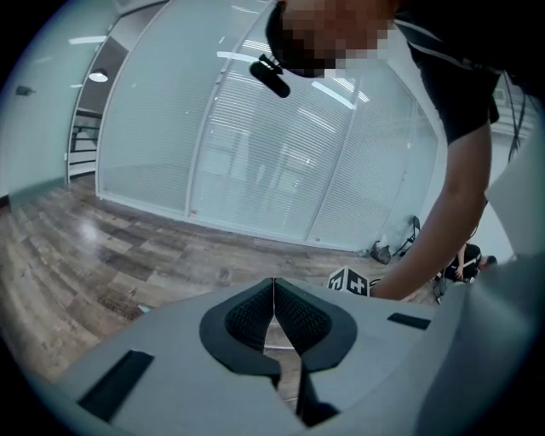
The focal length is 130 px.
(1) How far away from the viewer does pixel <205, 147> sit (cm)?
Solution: 77.3 centimetres
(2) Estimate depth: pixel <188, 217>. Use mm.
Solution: 918 millimetres
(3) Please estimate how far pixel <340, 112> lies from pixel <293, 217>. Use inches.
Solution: 38.5 inches
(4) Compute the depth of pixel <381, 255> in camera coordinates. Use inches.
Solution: 51.6 inches
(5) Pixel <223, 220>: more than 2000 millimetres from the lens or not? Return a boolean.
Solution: false
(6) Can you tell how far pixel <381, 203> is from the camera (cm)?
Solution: 123.0 centimetres
